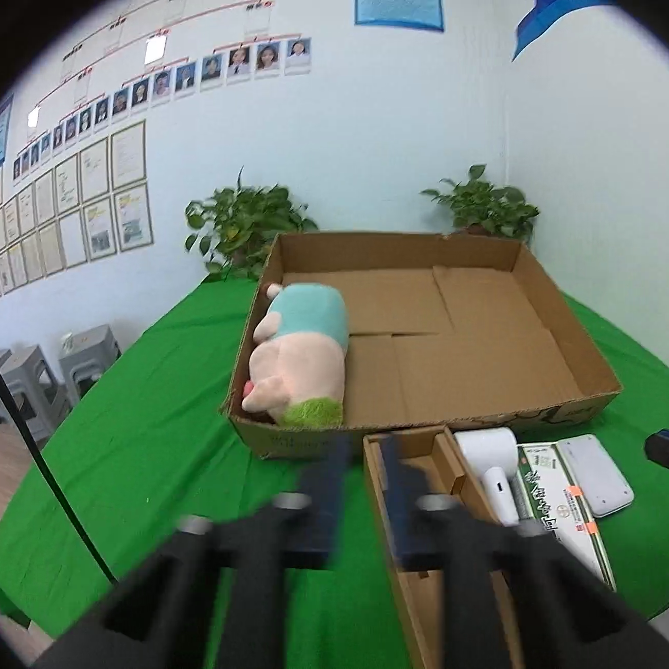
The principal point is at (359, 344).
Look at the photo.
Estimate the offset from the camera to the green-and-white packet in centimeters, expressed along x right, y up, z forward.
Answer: (15.3, -11.4, 20.0)
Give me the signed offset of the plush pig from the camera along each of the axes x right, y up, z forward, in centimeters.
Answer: (-5.0, -0.2, 26.9)
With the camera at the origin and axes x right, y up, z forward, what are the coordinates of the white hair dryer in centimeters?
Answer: (10.2, -8.0, 23.0)
